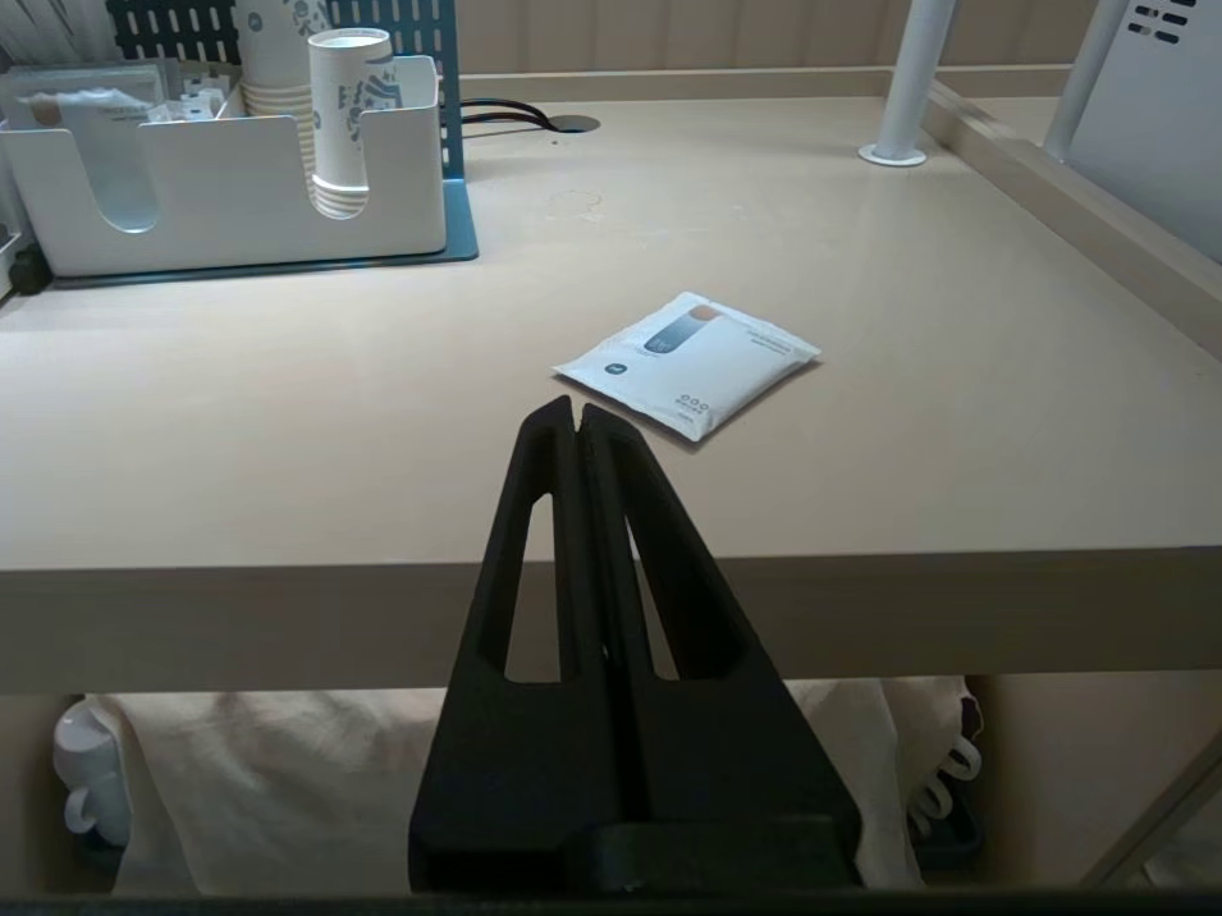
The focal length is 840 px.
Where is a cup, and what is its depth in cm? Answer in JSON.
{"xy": [353, 86], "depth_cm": 52.8}
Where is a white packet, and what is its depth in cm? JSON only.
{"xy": [689, 363], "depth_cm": 47.4}
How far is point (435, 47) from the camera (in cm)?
63.7
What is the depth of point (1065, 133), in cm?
66.8
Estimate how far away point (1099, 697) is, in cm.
57.5
